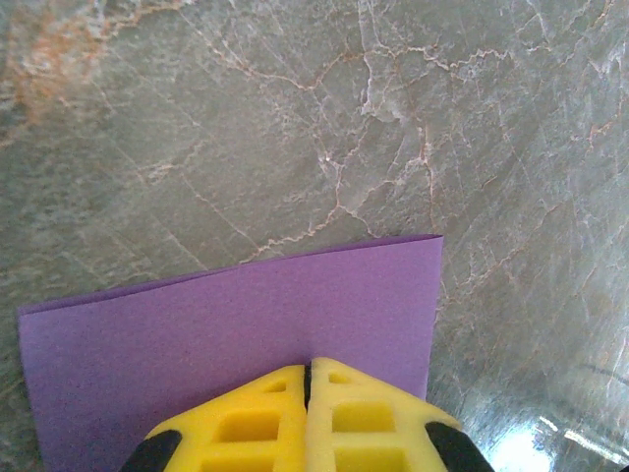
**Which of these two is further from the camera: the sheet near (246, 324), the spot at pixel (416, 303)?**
Farther: the spot at pixel (416, 303)

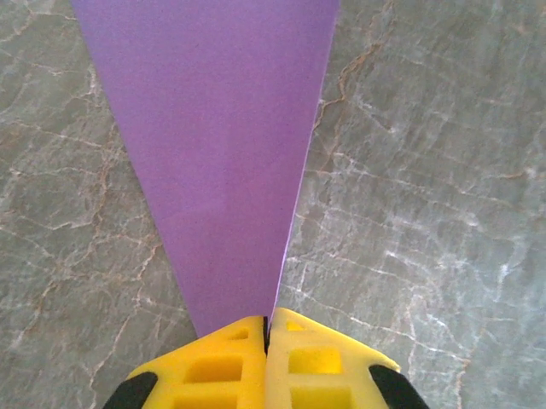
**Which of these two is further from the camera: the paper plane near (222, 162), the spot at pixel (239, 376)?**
Farther: the paper plane near (222, 162)

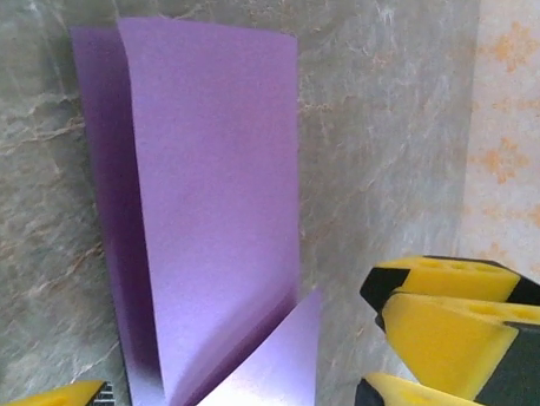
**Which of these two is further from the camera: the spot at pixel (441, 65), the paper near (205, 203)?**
Farther: the spot at pixel (441, 65)

